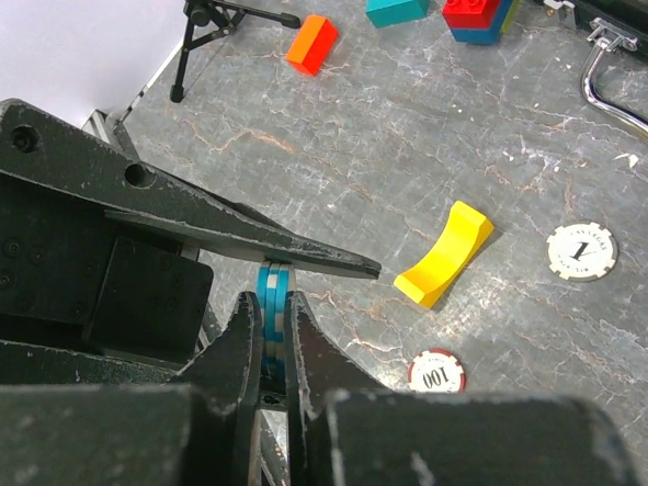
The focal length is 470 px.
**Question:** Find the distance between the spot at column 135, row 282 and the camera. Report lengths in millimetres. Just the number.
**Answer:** 165

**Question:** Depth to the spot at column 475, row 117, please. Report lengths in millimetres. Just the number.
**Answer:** 382

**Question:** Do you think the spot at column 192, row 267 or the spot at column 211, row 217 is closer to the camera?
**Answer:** spot at column 211, row 217

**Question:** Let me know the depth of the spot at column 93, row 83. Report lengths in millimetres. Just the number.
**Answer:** 674

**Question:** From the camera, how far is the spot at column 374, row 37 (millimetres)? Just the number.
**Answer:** 457

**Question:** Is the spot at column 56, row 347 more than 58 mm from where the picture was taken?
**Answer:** yes

